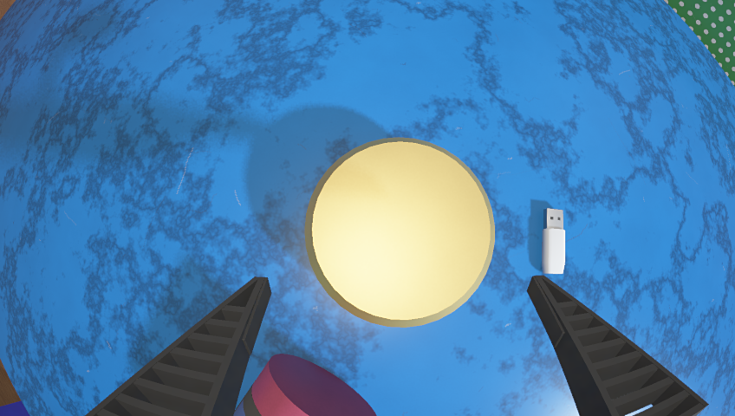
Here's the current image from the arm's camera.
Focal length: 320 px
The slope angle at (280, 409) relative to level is 26 deg.
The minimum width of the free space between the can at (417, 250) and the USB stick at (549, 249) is 4.3 centimeters.
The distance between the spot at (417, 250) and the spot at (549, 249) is 8.6 centimeters.
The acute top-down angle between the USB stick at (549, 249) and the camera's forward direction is 2 deg.
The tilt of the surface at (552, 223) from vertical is 89 deg.
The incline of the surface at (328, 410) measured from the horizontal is 90 deg.
